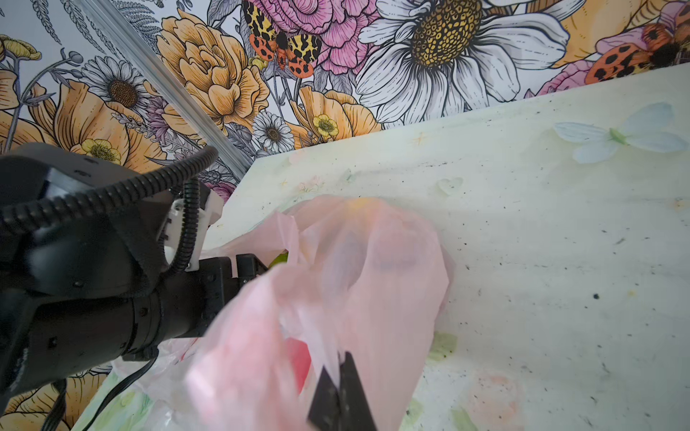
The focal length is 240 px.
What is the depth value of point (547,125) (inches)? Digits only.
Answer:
13.6
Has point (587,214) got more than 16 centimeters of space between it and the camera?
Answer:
yes
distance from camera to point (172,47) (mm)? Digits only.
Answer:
555
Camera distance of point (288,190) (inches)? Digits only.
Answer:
22.4
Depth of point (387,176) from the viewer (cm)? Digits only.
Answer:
43.8
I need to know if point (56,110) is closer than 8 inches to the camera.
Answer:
no
